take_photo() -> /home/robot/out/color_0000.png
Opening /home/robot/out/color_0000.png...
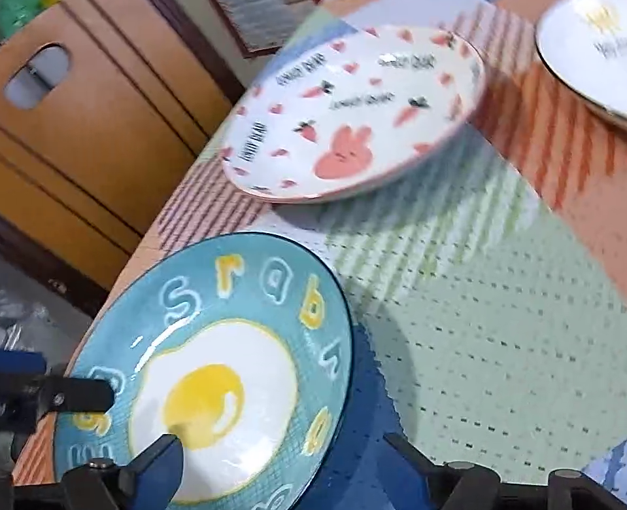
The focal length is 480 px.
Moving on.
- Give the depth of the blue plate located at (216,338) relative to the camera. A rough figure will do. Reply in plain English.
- Maybe 28 cm.
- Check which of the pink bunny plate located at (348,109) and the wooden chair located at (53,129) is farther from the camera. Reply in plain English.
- The wooden chair.
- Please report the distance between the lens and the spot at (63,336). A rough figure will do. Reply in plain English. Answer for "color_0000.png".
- About 123 cm from the camera.
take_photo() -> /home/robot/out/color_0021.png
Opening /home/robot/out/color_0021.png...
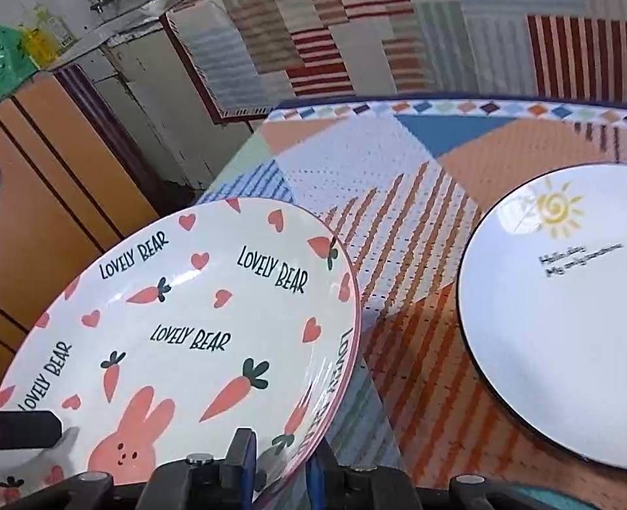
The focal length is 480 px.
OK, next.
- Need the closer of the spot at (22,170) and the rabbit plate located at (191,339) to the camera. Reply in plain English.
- The closer one is the rabbit plate located at (191,339).
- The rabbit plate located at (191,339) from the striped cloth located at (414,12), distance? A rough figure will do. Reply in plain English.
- roughly 111 cm
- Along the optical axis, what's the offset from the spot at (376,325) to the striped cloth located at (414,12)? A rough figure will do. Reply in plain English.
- Roughly 77 cm farther from the camera.
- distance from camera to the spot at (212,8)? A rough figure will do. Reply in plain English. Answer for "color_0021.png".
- Around 130 cm.
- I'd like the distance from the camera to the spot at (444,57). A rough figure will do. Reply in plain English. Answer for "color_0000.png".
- Its depth is about 34 cm.
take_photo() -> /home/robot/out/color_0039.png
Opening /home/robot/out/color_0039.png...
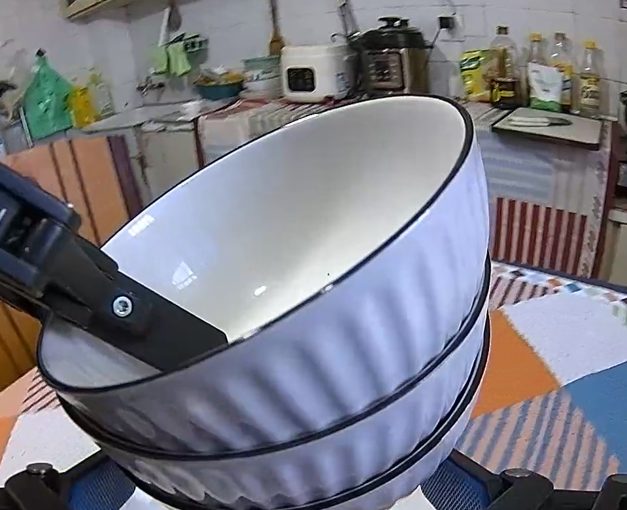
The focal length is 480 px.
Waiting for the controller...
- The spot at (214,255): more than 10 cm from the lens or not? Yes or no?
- Yes.
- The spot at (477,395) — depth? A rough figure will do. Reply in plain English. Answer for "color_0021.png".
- The camera is 25 cm from the spot at (477,395).
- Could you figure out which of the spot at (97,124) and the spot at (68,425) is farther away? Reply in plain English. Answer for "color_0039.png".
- I think the spot at (97,124).
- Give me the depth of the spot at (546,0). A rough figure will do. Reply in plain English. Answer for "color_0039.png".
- The camera is 126 cm from the spot at (546,0).
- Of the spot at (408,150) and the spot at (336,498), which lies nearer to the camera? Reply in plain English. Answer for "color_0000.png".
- The spot at (336,498) is the nearer one.
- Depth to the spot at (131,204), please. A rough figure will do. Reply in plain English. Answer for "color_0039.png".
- The depth is 73 cm.
